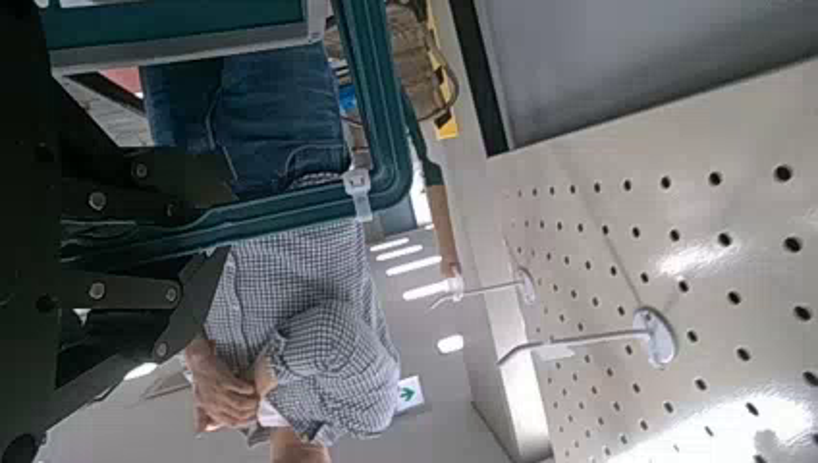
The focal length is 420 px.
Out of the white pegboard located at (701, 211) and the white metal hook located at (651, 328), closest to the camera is the white pegboard.
